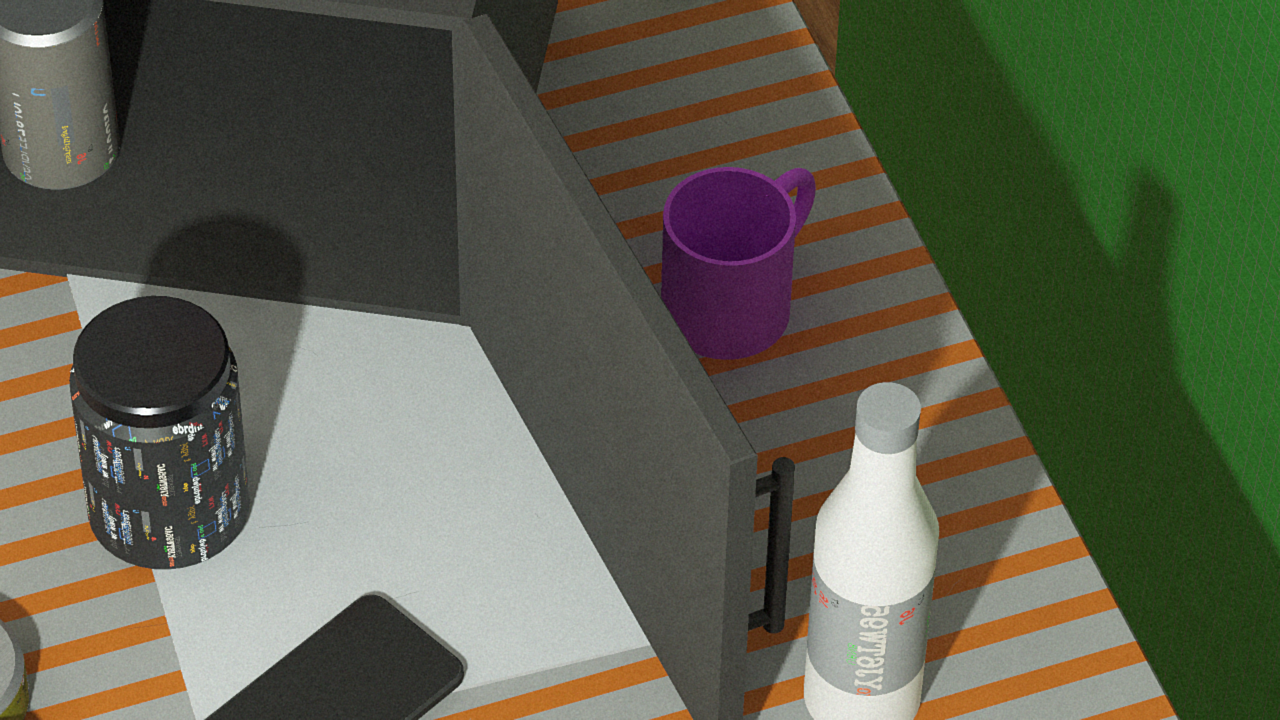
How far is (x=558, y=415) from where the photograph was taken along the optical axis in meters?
2.180

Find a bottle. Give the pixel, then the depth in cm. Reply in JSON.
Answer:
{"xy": [873, 572], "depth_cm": 201.6}

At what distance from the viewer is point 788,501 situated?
201.4cm

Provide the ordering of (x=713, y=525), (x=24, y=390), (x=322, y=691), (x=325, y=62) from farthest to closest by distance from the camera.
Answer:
(x=325, y=62)
(x=24, y=390)
(x=322, y=691)
(x=713, y=525)

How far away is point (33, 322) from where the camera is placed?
2.295 metres

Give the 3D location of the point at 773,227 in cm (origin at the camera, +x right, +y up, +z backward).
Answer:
(7.3, 7.2, -228.7)

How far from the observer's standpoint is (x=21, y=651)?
2.113m

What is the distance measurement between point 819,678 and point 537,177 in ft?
0.947

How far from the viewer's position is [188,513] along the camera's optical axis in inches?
84.46

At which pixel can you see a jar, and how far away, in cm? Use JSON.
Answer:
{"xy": [159, 432], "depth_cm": 209.6}

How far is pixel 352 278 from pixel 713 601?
0.378 meters

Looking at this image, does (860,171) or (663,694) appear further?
(860,171)

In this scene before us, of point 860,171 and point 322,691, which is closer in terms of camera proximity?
point 322,691

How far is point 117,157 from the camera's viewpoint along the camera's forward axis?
2362mm

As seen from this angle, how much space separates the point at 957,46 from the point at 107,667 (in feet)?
2.867

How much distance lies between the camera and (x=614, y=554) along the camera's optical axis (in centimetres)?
216.5

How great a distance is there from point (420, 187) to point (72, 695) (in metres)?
0.382

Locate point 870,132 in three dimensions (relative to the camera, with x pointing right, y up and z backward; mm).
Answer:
(166, 164, -3009)

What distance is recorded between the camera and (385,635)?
2.148m
